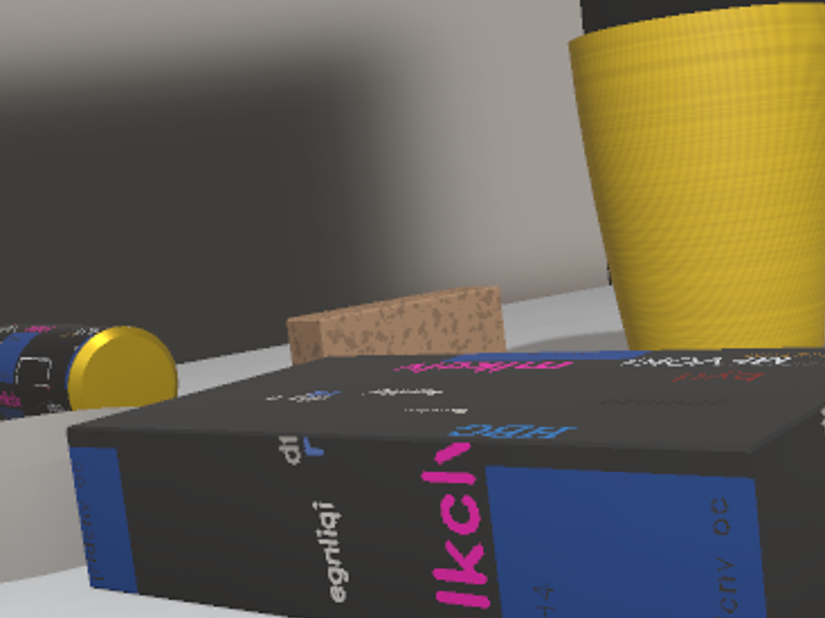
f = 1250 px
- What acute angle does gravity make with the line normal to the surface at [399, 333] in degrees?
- roughly 90 deg
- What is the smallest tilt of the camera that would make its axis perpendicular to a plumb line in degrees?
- roughly 5 deg
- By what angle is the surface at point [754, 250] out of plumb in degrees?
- roughly 7 deg
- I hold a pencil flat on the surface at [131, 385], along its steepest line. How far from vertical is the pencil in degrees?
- roughly 0 deg
